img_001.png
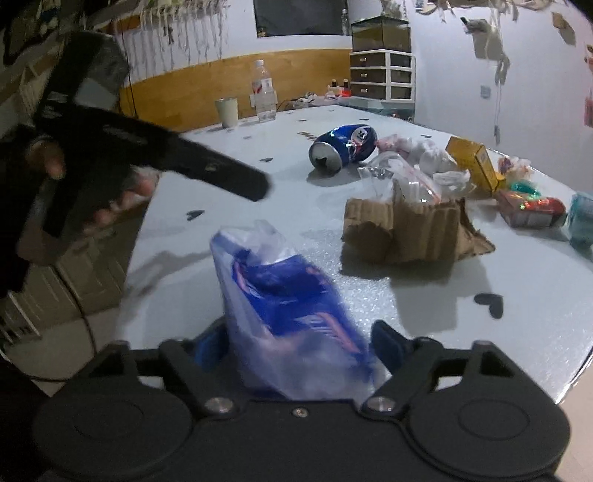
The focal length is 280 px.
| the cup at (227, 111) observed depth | 856 mm. |
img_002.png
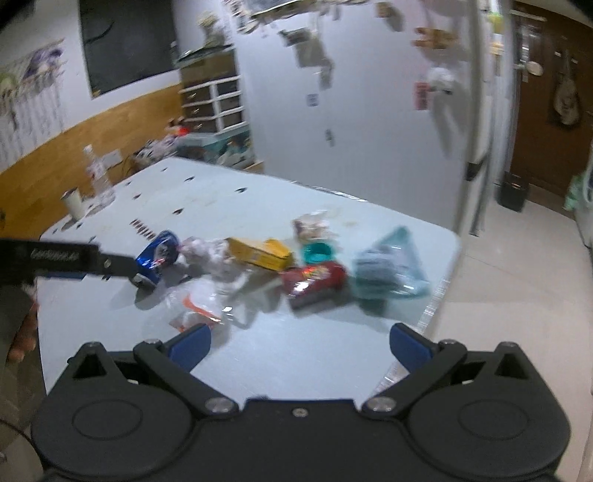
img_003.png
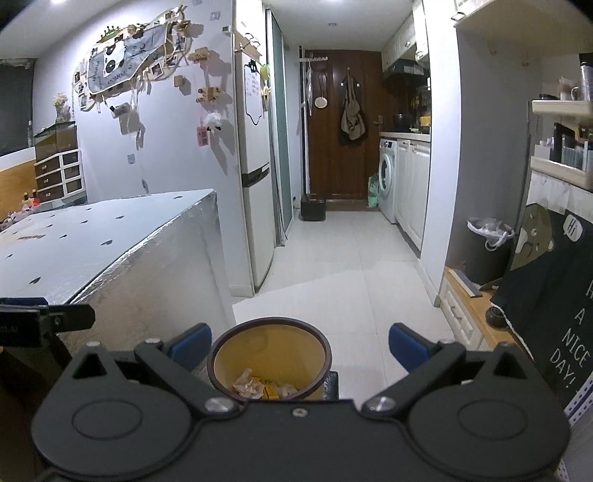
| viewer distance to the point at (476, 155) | 1050 mm. |
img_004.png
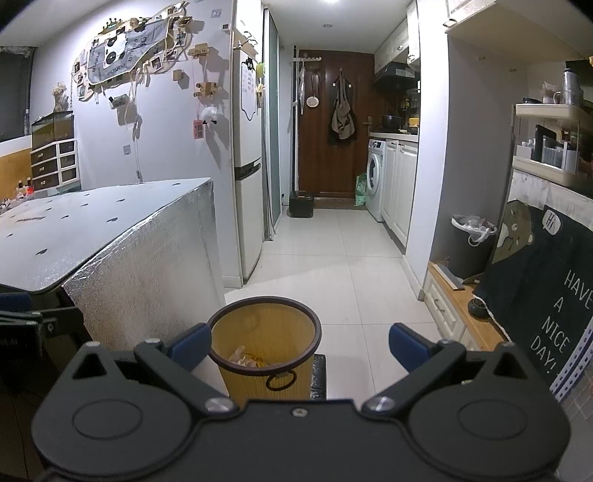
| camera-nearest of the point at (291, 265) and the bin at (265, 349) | The bin at (265, 349). |
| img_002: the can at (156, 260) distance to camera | 404 mm. |
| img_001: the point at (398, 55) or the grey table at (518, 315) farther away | The point at (398, 55). |
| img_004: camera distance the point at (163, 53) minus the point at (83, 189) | -353 mm. |
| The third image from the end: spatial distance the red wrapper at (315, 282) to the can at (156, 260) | 260 mm. |
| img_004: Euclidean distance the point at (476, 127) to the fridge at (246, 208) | 1348 mm. |
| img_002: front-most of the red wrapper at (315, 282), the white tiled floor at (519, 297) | The red wrapper. |
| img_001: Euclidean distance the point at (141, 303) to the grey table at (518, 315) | 332 mm. |
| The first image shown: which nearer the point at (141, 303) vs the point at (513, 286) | The point at (513, 286). |
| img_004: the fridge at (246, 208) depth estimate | 1585 mm. |
